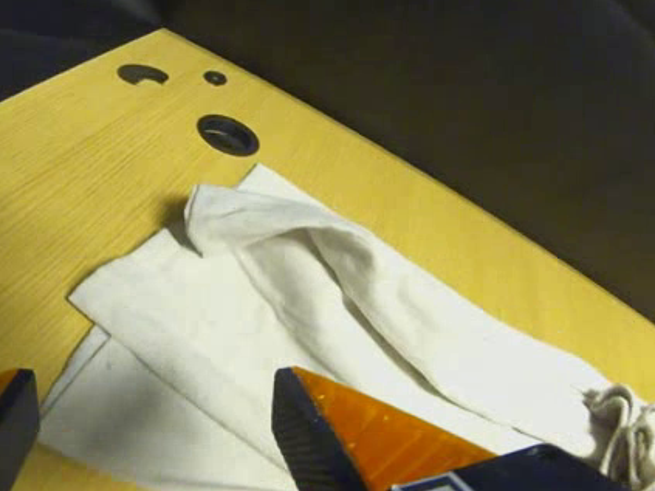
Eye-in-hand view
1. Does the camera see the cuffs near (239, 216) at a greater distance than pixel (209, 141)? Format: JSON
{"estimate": false}
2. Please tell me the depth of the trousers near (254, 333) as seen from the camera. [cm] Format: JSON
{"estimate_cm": 26.1}
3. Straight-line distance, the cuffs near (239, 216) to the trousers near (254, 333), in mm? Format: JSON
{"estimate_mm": 73}
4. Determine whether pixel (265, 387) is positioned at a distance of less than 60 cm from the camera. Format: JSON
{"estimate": true}
